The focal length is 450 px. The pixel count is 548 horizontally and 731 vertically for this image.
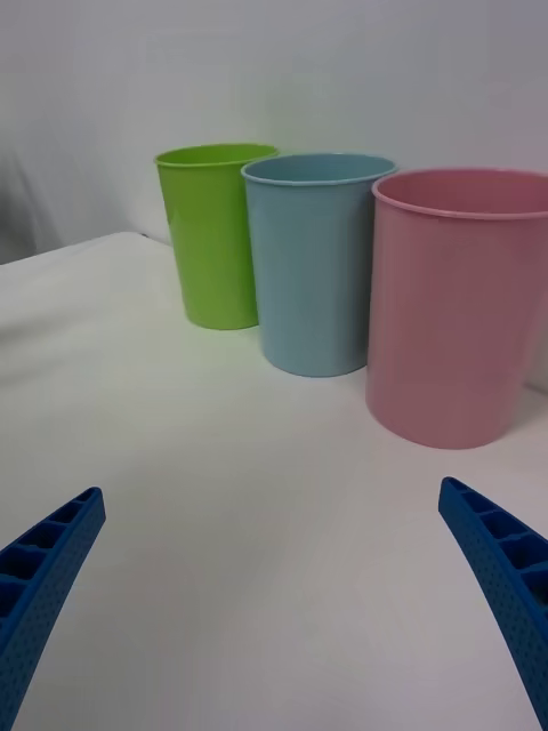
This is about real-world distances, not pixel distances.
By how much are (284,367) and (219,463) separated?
16.2 centimetres

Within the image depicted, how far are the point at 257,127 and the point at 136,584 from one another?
591 mm

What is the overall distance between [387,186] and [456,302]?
13.5 cm

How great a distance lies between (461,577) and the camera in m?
0.319

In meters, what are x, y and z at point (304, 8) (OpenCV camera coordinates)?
(0.040, -0.410, 0.504)

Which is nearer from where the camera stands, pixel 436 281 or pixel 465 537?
pixel 465 537

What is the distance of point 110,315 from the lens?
0.696 metres

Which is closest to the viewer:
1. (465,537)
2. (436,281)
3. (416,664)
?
(465,537)

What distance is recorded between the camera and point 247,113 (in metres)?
0.632

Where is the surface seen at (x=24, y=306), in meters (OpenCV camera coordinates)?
(-0.410, -0.104, 0.746)

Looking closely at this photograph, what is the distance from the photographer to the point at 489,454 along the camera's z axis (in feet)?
1.362

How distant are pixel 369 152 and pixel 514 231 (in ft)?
0.920

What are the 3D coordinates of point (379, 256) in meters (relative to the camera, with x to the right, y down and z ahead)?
(0.094, -0.096, 0.383)

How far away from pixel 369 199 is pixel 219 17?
0.390 metres

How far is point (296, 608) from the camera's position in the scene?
308mm

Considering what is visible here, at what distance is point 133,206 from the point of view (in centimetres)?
98.6

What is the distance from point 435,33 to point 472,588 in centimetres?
48.5

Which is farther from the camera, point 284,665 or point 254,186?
point 254,186

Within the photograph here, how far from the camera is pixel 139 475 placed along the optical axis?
418 millimetres

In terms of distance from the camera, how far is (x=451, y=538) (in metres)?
0.345

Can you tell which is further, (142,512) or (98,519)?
(142,512)

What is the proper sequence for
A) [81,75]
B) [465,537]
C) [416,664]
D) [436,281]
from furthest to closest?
[81,75] > [436,281] > [416,664] > [465,537]

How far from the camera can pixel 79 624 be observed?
1.006 ft
